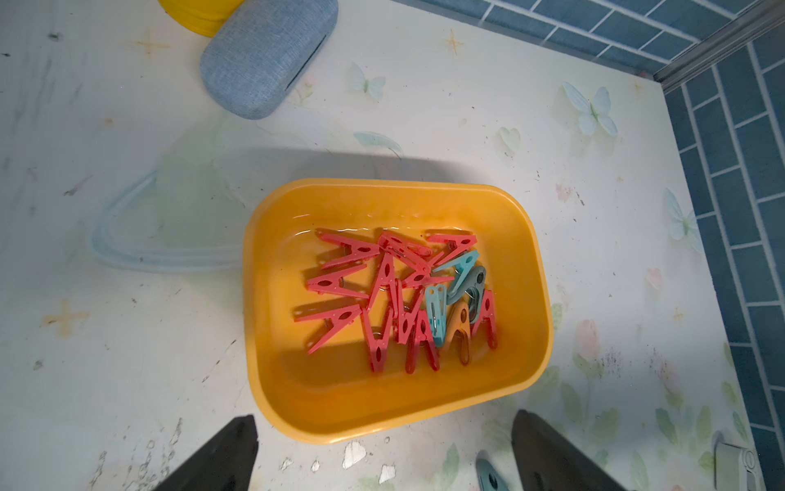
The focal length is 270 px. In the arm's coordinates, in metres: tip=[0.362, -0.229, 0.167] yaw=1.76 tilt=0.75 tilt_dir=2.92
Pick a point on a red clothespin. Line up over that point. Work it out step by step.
Red clothespin: pixel (328, 283)
Spot straight below the gripper: (322, 361)
Error right in the image ≈ 0.002 m
Error up in the image ≈ 0.062 m
Image right, in the arm's axes = (cos(yaw), sin(yaw)) = (cos(1.76), sin(1.76)) = (-0.188, 0.982)
Image up, in the arm's axes = (-sin(yaw), cos(yaw)) = (-0.982, -0.188)
Move = error right × image right + error up × image up = 0.002 × (-0.188, 0.982) + 0.062 × (-0.982, -0.188) = (-0.061, -0.010) m
New position = tip + move = (0.362, -0.229) + (-0.061, -0.010) = (0.301, -0.239) m
Distance to move = √((-0.061)² + (-0.010)²) = 0.062 m
Lined up to begin with (within 0.02 m)? 0.062 ≥ 0.02, so no
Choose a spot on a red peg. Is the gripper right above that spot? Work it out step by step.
Red peg: pixel (364, 251)
Spot straight below the gripper: (322, 361)
Error right in the image ≈ 0.034 m
Error up in the image ≈ 0.092 m
Image right, in the arm's axes = (cos(yaw), sin(yaw)) = (cos(1.76), sin(1.76)) = (-0.188, 0.982)
Image up, in the arm's axes = (-sin(yaw), cos(yaw)) = (-0.982, -0.188)
Move = error right × image right + error up × image up = 0.034 × (-0.188, 0.982) + 0.092 × (-0.982, -0.188) = (-0.097, 0.016) m
New position = tip + move = (0.362, -0.229) + (-0.097, 0.016) = (0.265, -0.213) m
Distance to move = √((-0.097)² + 0.016²) = 0.098 m
Lined up (within 0.02 m)? 0.098 ≥ 0.02, so no
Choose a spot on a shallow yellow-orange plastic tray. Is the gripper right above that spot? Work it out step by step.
Shallow yellow-orange plastic tray: pixel (323, 397)
Spot straight below the gripper: (322, 361)
Error right in the image ≈ 0.001 m
Error up in the image ≈ -0.026 m
Image right, in the arm's axes = (cos(yaw), sin(yaw)) = (cos(1.76), sin(1.76)) = (-0.188, 0.982)
Image up, in the arm's axes = (-sin(yaw), cos(yaw)) = (-0.982, -0.188)
Move = error right × image right + error up × image up = 0.001 × (-0.188, 0.982) + (-0.026) × (-0.982, -0.188) = (0.025, 0.006) m
New position = tip + move = (0.362, -0.229) + (0.025, 0.006) = (0.387, -0.223) m
Distance to move = √(0.025² + 0.006²) = 0.026 m
Lined up (within 0.02 m)? 0.026 ≥ 0.02, so no
